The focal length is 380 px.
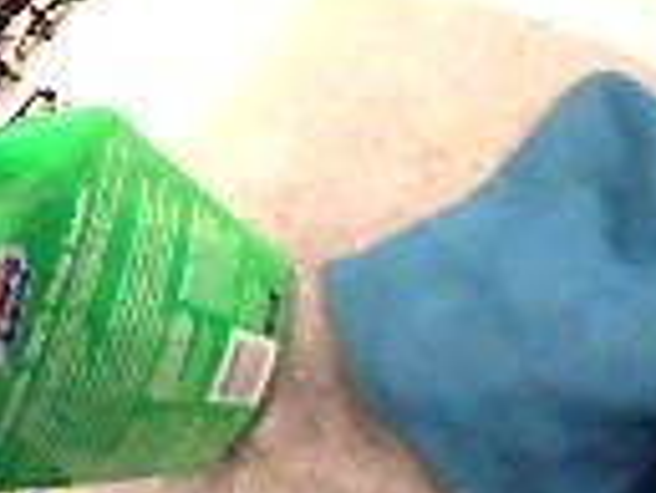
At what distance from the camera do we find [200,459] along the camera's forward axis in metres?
0.15

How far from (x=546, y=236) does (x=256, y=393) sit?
0.14 m

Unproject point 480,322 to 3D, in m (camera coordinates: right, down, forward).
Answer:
(0.053, 0.025, 0.125)

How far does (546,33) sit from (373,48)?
0.355 feet

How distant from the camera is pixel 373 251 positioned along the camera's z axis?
0.17m

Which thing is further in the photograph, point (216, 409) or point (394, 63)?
point (394, 63)

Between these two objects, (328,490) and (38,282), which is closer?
(38,282)

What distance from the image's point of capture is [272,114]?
0.823ft

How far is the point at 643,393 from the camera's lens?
0.09 m

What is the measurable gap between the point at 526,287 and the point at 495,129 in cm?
9.2

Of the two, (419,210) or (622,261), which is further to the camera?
(419,210)

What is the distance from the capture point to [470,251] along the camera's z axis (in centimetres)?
14.8

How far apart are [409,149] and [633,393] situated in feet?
0.49

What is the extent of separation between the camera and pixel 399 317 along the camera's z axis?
0.466 ft

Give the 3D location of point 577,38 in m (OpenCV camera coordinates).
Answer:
(0.142, -0.128, 0.188)

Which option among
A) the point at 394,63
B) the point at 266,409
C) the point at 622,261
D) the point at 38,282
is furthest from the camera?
the point at 394,63

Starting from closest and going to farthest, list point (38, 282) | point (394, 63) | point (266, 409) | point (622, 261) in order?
point (38, 282) < point (622, 261) < point (266, 409) < point (394, 63)

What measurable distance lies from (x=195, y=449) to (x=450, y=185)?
16.4 centimetres

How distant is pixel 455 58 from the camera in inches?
8.47

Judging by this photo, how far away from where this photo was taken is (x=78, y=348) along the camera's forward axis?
8.4 cm

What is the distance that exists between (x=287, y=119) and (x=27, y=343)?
204mm

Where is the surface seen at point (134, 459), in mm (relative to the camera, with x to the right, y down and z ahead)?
(-70, 73, 113)

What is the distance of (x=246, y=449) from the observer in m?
0.16
